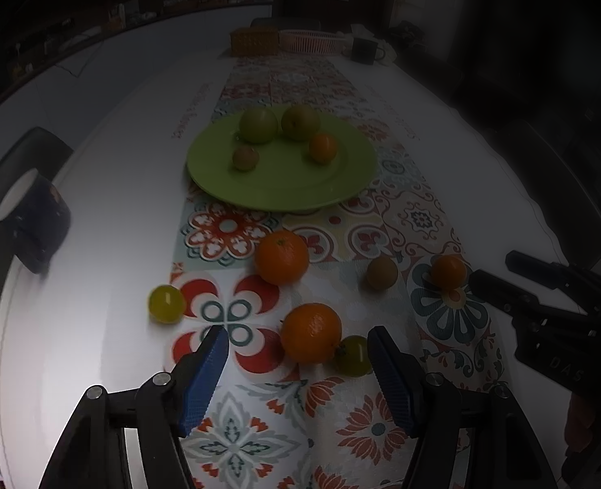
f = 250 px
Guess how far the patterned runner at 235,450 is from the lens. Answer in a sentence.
The distance between the lens and the patterned runner at 235,450 is 11.8 cm.
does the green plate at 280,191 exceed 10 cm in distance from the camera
yes
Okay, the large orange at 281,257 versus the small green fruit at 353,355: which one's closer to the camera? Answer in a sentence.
Measured from the camera, the closer of the large orange at 281,257 and the small green fruit at 353,355 is the small green fruit.
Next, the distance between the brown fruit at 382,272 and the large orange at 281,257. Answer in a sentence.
The estimated distance from the large orange at 281,257 to the brown fruit at 382,272 is 7.5 cm.
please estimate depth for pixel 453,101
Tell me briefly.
Measured from the camera, pixel 453,101 is 144.5 cm away.
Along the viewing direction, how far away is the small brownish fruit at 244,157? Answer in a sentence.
Along the camera's viewing axis, the small brownish fruit at 244,157 is 24.1 cm out.
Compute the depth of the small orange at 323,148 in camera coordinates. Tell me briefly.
The small orange at 323,148 sits 25.9 cm from the camera.
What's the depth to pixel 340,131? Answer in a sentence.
From the viewpoint of this photo, pixel 340,131 is 30.9 cm away.
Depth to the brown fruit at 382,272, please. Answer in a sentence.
The camera's distance to the brown fruit at 382,272 comes out to 18.1 cm.
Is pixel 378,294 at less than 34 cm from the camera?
yes
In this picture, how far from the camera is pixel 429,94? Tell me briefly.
In camera coordinates, pixel 429,94 has a depth of 57.0 cm.
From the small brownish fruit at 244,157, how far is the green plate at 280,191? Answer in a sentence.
The distance of the small brownish fruit at 244,157 from the green plate at 280,191 is about 5.4 cm.
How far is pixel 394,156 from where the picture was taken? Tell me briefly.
Measured from the camera, pixel 394,156 is 31.6 cm away.
